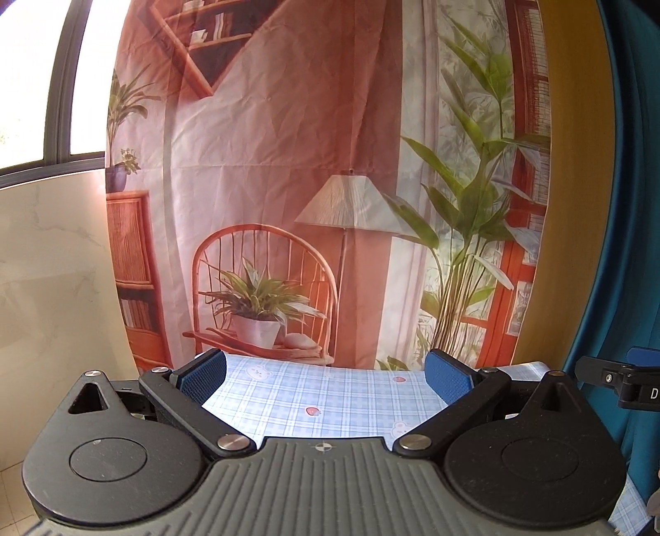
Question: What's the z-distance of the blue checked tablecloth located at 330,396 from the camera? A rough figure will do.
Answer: The blue checked tablecloth located at 330,396 sits about 586 mm away.

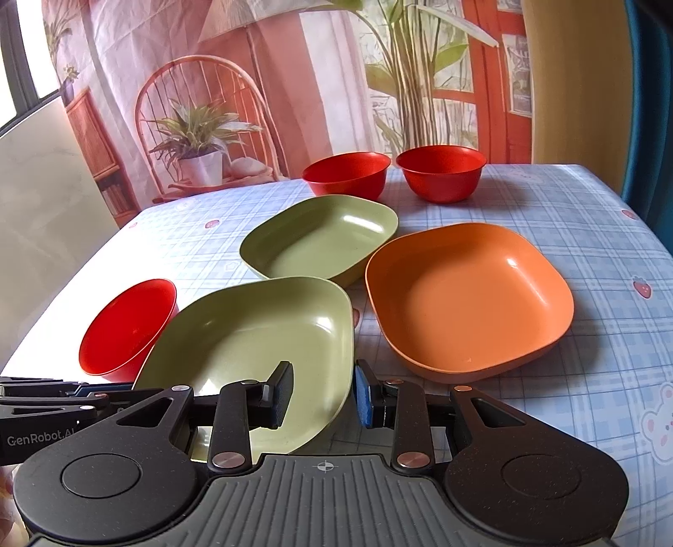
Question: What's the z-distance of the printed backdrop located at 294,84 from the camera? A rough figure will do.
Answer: The printed backdrop located at 294,84 sits about 509 mm away.

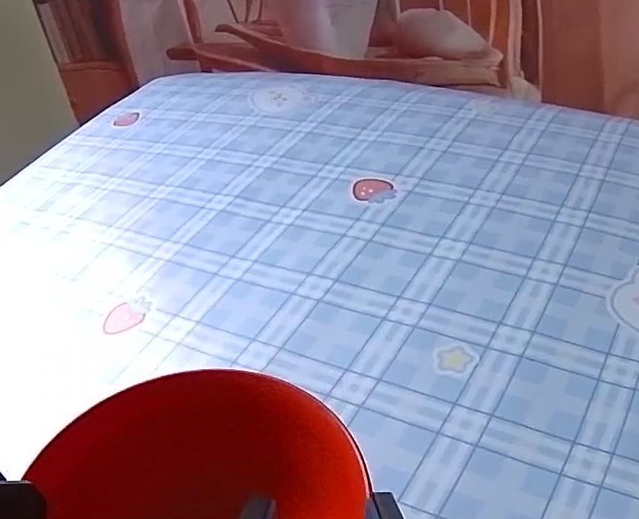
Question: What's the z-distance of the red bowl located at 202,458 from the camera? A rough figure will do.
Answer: The red bowl located at 202,458 sits about 189 mm away.

